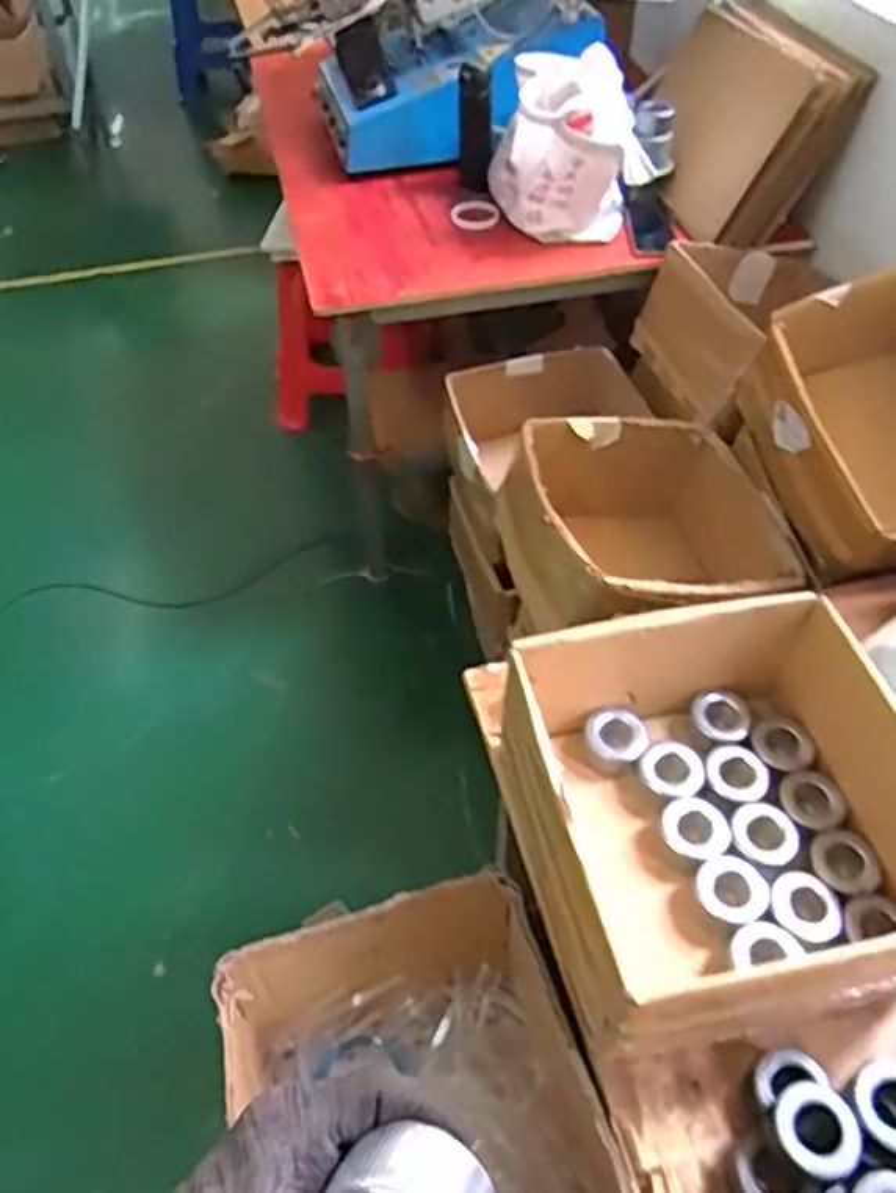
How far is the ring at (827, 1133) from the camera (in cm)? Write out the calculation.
Edges: (817, 1083), (817, 1180)
Physical size: about 7.3 cm
Apparent size = 1180 - 1083 = 97 px
Focal length: about 880 px
Distance from the camera = focal length * physical size / apparent size = 880 * 7.3 / 97 = 66.2 cm
